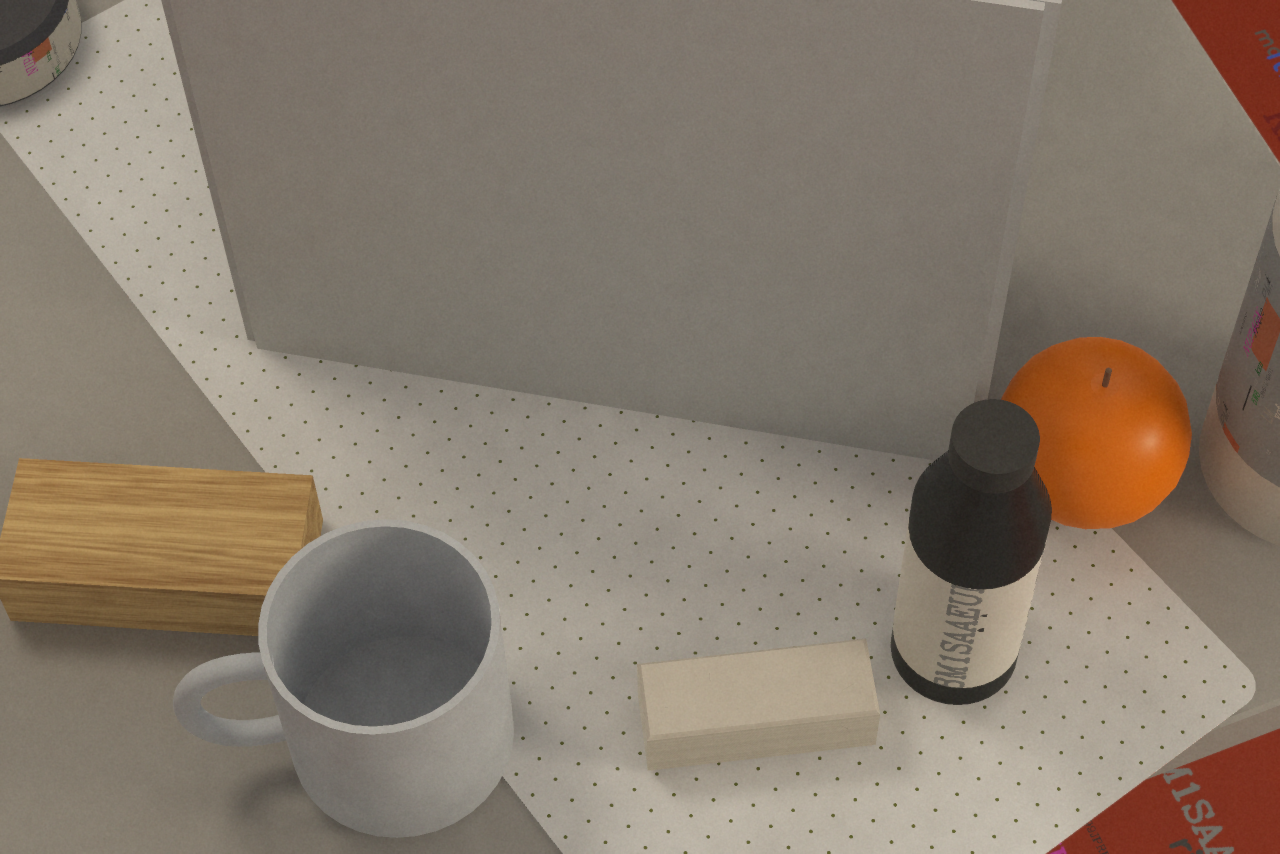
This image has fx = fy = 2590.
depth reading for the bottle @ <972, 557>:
905mm
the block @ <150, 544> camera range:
1002mm
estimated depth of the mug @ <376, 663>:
1008mm
